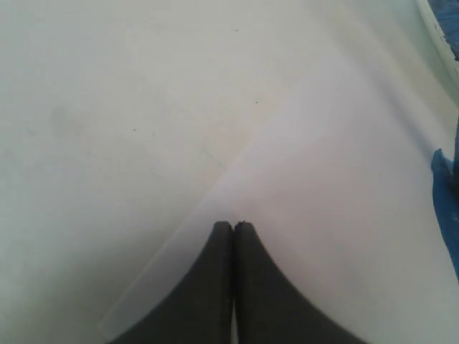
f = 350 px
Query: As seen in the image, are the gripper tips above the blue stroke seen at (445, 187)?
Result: no
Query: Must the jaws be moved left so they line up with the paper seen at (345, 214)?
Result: no
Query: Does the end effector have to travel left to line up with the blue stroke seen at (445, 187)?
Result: no
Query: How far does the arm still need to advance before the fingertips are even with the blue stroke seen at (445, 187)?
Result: 2.5 in
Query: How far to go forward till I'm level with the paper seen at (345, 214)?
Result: 1.1 in
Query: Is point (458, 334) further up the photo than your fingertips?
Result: no
